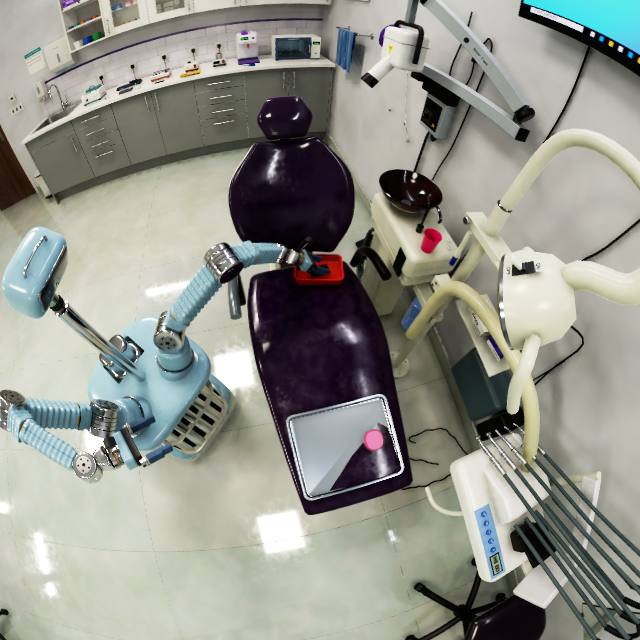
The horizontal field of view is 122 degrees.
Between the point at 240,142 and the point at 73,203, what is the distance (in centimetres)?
193.2

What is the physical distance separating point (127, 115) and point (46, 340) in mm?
2040

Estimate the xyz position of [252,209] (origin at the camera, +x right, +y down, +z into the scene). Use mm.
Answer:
(-268, -438, 1122)

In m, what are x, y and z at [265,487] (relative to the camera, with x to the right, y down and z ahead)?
(-0.264, 0.810, 1.289)

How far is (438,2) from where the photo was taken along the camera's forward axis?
555 mm

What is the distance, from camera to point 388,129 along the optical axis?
1.62m

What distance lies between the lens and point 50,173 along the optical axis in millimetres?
1953

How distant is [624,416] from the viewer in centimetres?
54.0

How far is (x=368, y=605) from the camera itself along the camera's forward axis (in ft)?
3.25

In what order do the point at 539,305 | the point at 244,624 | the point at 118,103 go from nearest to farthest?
the point at 539,305, the point at 244,624, the point at 118,103

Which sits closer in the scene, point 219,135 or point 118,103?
point 118,103

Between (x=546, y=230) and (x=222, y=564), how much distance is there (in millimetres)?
1947

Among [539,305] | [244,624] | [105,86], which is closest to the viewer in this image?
[539,305]

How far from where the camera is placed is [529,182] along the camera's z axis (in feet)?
1.79

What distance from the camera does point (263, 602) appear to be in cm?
98.0

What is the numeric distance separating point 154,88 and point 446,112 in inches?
92.49

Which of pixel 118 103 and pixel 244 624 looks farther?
pixel 118 103

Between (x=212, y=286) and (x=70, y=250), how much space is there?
2.22m

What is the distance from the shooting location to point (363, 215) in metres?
2.25

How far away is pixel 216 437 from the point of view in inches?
54.78

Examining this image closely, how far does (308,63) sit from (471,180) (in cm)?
203.6

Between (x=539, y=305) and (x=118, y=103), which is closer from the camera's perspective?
(x=539, y=305)

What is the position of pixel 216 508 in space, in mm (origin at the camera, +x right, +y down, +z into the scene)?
(-505, 919, 1212)
